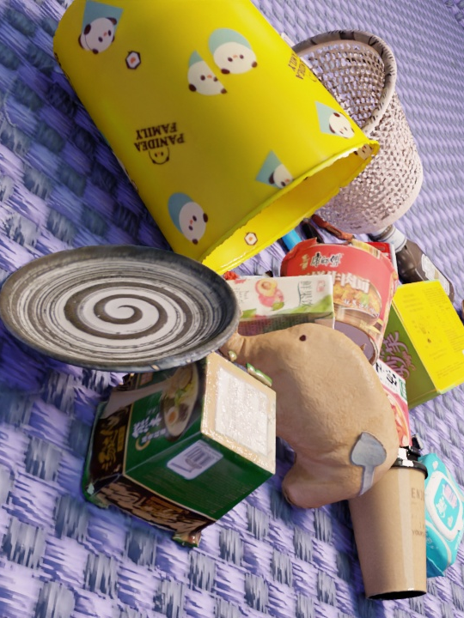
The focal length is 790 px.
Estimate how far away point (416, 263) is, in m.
1.243
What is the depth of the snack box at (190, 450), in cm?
60.8
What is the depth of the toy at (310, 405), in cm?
75.2
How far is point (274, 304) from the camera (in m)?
0.758
